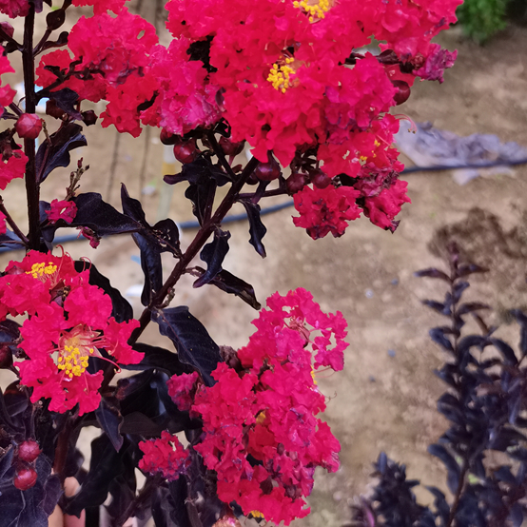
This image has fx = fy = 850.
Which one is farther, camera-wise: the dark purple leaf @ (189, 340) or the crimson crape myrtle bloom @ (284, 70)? The dark purple leaf.
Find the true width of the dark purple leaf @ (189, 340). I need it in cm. 1.7 cm.
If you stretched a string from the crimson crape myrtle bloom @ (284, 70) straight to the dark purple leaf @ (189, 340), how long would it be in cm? 14.7 cm.
